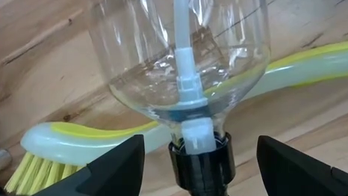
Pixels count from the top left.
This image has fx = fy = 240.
Tell me how much farther the gripper must advance to line up with the yellow-green brush at (331, 55). Measure in meters.
-> 0.011 m
How far do the fingertips need to slide left or right to match up with the yellow-green brush at (331, 55)?
[1] 0.055 m to the left
[2] 0.055 m to the right
-> 2
How much up or down, in gripper terms, separates the jaws' aim from the yellow-green brush at (331, 55)?
[1] 0.040 m down
[2] 0.040 m up
-> 2
